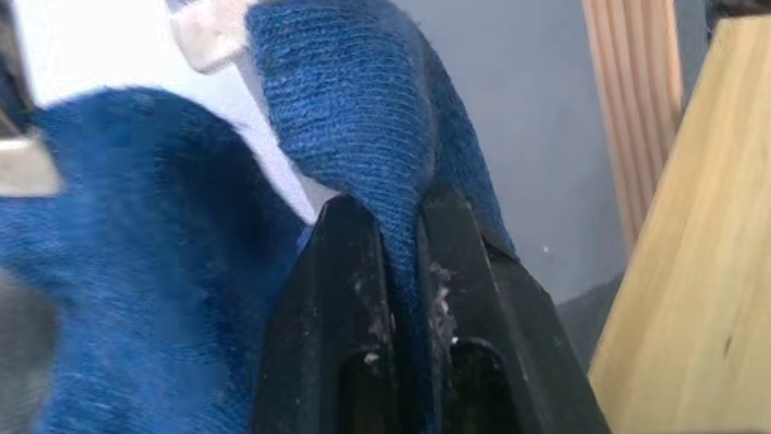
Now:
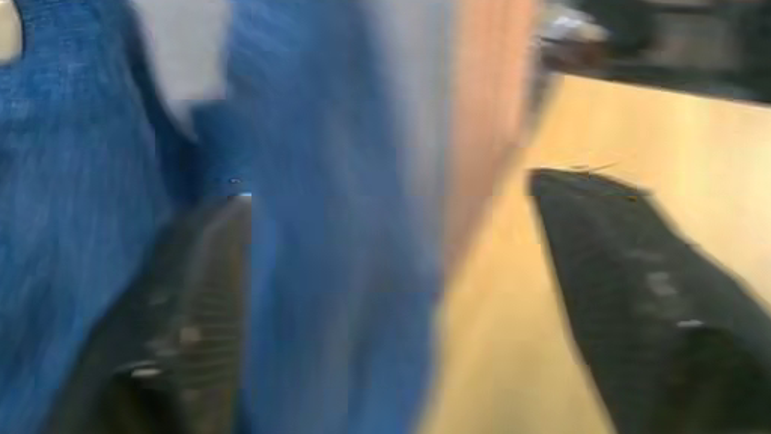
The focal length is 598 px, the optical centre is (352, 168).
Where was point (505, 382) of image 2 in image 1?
[706, 377]
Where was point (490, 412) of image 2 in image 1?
[692, 412]
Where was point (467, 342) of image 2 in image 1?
[654, 337]
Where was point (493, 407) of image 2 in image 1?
[695, 407]
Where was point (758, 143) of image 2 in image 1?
out of view
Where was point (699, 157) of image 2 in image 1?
out of view
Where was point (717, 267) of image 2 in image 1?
on the gripper
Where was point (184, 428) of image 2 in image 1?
on the gripper
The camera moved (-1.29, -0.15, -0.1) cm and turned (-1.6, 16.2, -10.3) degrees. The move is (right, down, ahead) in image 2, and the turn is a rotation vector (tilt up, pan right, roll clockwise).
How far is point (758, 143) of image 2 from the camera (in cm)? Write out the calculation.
In image 1: out of view, so can't triangulate
Depth by eye ≈ 35.9 cm
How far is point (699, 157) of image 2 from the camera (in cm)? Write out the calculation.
In image 1: out of view, so can't triangulate
Depth by eye ≈ 35.2 cm
